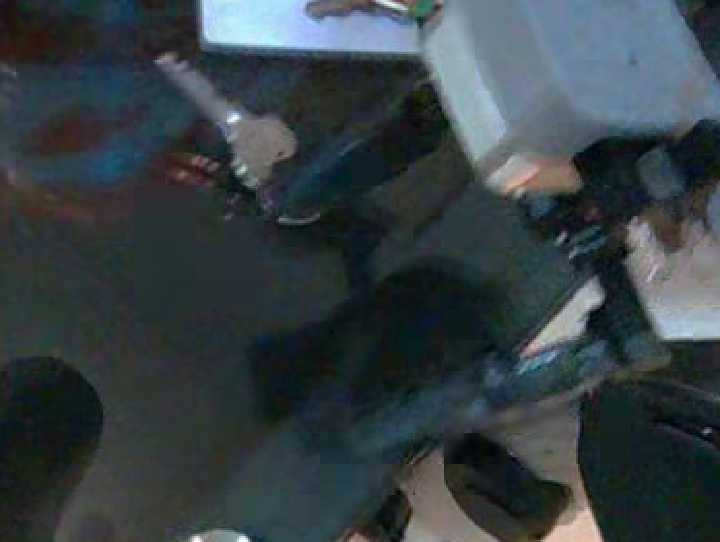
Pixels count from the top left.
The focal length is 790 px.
Input: What depth does the camera see pixel <470, 121> at? (Unit: inches)
Output: 6.4 in.
Input: Please determine whether pixel <216, 72> is closer to the camera than pixel <707, 469>. Yes or no?
Output: No.
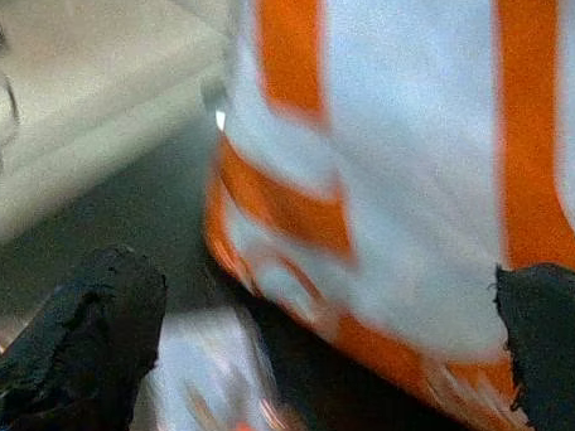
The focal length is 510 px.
Input: What depth does the camera see pixel <551, 34> at? (Unit: inches)
Output: 5.2 in.
Input: Please determine whether pixel <491, 45> is closer to the camera than pixel <331, 284>. Yes or no?
Output: Yes.
